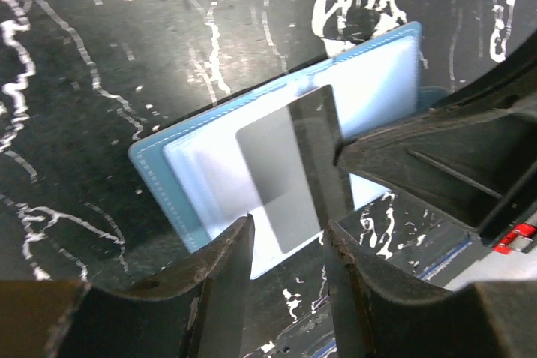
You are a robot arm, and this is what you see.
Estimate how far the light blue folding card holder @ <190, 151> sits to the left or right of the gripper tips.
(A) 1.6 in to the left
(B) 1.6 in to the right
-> (A)
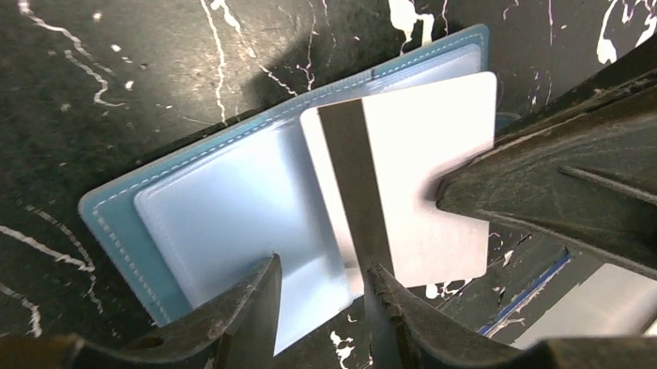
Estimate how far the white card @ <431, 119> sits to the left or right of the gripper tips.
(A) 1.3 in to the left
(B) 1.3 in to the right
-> (B)
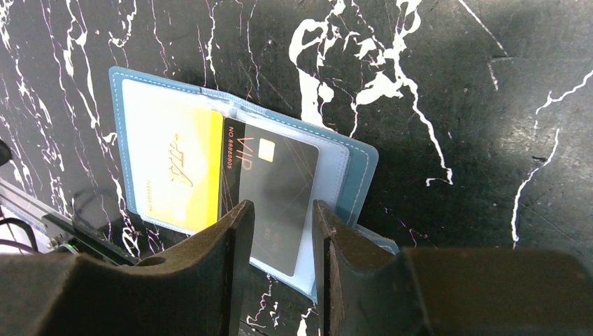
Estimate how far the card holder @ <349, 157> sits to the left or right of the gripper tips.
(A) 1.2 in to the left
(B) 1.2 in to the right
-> (B)
